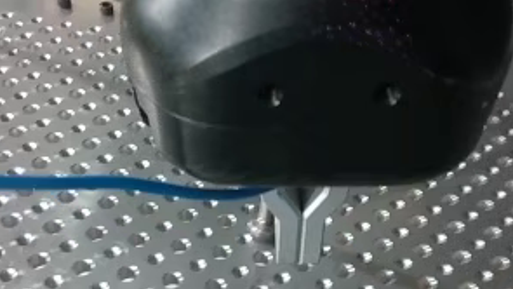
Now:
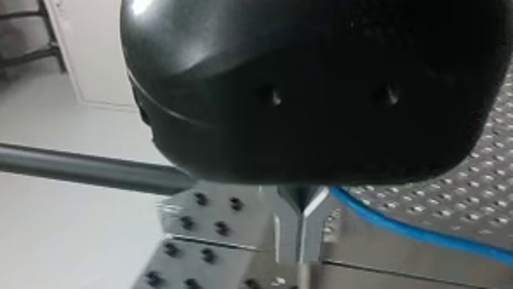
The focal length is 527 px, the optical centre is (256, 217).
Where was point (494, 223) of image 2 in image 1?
out of view
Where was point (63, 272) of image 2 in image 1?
out of view
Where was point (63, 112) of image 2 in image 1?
out of view
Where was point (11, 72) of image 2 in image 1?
out of view
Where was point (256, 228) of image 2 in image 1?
out of view
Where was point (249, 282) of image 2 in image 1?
out of view
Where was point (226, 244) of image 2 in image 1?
out of view
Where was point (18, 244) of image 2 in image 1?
out of view
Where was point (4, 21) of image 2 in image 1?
out of view
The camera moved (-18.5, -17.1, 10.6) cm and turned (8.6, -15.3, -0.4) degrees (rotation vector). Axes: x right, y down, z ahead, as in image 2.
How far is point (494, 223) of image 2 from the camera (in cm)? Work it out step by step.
Same point in image 1: out of view, so can't triangulate
Estimated depth: about 39.1 cm
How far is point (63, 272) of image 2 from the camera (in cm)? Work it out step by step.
Same point in image 1: out of view, so can't triangulate
Estimated depth: about 138.2 cm
